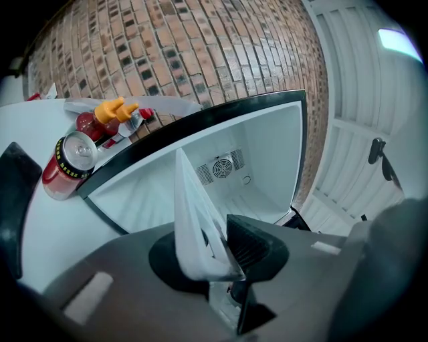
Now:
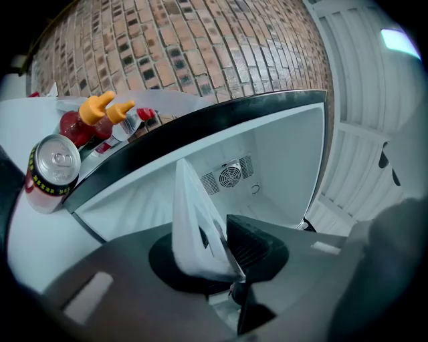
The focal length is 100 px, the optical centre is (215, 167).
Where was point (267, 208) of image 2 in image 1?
[257, 197]
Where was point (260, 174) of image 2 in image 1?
[251, 166]
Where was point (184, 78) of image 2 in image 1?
[180, 78]
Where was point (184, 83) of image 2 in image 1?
[180, 82]
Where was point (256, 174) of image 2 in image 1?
[247, 166]
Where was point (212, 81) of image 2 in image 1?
[206, 80]
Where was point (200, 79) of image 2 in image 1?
[195, 78]
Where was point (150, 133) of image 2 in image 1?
[157, 131]
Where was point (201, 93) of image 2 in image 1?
[196, 92]
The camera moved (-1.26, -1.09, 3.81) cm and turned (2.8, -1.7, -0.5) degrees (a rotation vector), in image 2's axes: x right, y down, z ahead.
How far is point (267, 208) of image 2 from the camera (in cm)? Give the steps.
Match in image 1: (257, 197)
Lens distortion: too large to triangulate
Depth ≈ 37.4 cm
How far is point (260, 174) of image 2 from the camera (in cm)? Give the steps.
Match in image 1: (251, 166)
Lens distortion: small
Without the rotation = (251, 166) rotated by (-2.8, 1.7, 0.5) degrees = (254, 171)
Disparity in x = 254 - 260 = -6 px, too small to triangulate
Depth ≈ 39.2 cm
